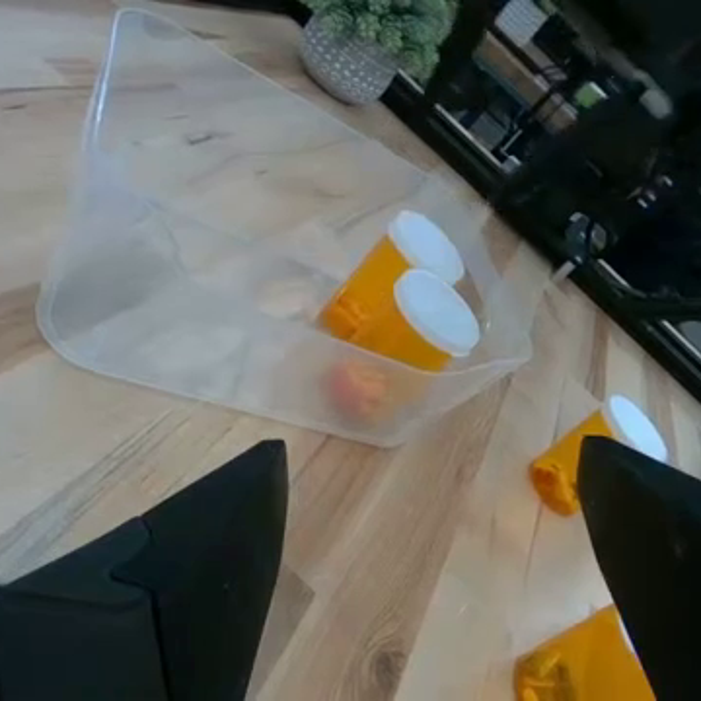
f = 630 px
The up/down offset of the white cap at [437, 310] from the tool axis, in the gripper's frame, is 2 cm down.
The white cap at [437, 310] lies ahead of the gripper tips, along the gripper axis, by 17 cm.
